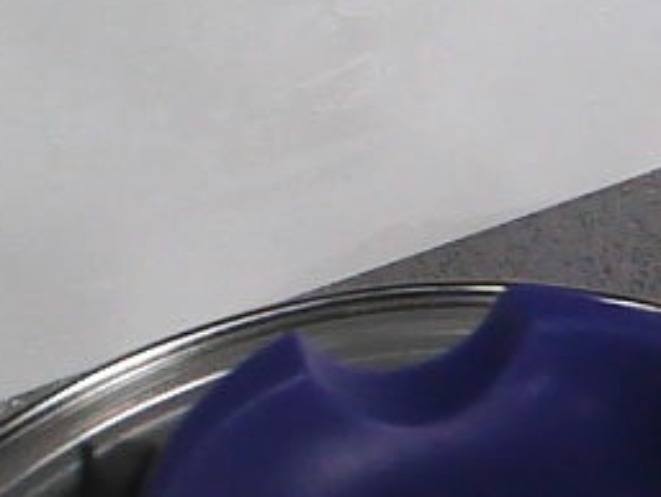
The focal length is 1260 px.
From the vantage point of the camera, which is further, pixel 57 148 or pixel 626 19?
pixel 626 19

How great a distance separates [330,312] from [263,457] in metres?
0.10

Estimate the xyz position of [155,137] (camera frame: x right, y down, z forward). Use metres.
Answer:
(-0.053, -0.034, 0.399)

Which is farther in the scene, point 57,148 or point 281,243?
point 281,243

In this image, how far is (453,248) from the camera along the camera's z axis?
0.47 m

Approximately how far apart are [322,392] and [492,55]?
1.162 ft

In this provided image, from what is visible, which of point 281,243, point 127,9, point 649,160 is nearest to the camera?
point 127,9

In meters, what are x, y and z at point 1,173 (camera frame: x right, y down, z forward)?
(-0.094, -0.022, 0.381)

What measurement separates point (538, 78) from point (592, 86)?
27 millimetres

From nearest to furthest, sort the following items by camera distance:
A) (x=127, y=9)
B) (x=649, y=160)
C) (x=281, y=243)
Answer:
(x=127, y=9) < (x=281, y=243) < (x=649, y=160)

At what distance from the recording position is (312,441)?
9.9 centimetres

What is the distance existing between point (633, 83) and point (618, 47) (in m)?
0.02

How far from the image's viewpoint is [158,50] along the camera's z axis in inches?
15.07

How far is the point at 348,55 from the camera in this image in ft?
1.36

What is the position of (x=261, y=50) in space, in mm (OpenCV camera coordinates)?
(-22, -62, 399)

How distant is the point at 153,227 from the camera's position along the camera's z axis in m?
0.42

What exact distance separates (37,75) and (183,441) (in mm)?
289

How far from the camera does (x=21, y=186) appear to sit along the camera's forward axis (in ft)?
1.27

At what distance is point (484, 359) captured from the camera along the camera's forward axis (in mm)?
102

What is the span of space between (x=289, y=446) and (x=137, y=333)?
0.34m

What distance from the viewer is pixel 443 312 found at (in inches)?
7.87

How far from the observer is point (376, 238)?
1.519 ft
